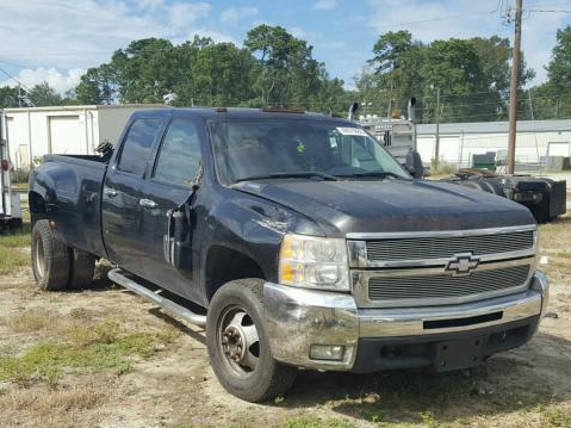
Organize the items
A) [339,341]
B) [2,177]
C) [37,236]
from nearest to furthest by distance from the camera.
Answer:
1. [339,341]
2. [37,236]
3. [2,177]

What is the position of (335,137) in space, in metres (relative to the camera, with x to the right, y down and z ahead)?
(0.41, -0.62, 5.84)

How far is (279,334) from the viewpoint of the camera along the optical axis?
416cm

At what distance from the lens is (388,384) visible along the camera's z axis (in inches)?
195

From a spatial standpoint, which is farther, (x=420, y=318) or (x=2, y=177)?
(x=2, y=177)

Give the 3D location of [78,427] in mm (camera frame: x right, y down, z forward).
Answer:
(-1243, 1279, 4231)

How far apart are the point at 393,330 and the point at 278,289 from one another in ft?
2.34

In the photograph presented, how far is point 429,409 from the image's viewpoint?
4.55m

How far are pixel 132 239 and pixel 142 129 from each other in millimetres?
1023

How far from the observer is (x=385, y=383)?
4980 mm

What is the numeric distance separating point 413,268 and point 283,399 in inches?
49.6

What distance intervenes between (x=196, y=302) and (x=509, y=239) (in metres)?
2.29

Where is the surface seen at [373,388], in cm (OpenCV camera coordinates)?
(61, 121, 491)

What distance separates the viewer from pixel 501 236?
14.8 ft

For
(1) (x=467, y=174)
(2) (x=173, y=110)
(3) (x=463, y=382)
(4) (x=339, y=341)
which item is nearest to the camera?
(4) (x=339, y=341)

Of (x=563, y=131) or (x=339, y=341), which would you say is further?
(x=563, y=131)

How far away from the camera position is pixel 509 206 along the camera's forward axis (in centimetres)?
473

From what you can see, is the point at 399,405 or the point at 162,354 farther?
the point at 162,354

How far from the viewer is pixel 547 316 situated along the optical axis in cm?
710

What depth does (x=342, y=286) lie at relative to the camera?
13.4 feet

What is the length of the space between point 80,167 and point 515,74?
24.7 m

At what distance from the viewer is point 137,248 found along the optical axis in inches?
235

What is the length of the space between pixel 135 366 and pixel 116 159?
2066mm
